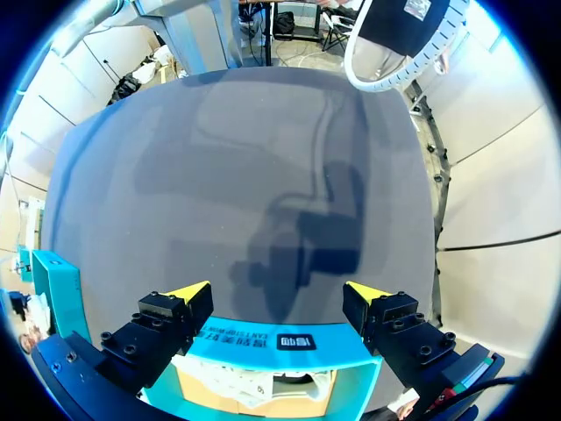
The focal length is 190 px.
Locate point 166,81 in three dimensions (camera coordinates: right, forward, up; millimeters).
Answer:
(-1262, 1376, 1496)

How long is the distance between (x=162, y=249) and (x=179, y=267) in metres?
0.06

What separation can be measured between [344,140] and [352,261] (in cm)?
25.4

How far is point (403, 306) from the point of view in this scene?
6.6cm

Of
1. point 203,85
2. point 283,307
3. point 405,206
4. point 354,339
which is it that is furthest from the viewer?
point 203,85

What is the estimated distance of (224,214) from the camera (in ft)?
1.10

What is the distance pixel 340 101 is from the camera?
38.9 centimetres

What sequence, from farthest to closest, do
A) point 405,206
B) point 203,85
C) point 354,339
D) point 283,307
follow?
point 203,85 → point 405,206 → point 283,307 → point 354,339

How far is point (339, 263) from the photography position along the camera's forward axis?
31.9 centimetres

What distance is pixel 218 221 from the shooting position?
334mm

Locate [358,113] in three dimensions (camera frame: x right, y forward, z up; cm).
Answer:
(20.0, 38.3, 25.3)

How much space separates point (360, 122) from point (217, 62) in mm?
746

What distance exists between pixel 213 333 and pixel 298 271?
181mm

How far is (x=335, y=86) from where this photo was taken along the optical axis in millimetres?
401

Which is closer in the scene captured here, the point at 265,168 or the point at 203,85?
the point at 265,168

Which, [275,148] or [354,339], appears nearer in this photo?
[354,339]

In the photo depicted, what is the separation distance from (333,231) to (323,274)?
0.265 ft

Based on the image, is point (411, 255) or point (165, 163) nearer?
point (411, 255)

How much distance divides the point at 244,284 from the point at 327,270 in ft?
0.50

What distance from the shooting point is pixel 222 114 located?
380 mm

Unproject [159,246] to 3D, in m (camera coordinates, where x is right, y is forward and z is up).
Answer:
(-0.246, 0.323, -0.066)

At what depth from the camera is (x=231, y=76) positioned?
408mm

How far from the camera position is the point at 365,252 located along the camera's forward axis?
0.32 m
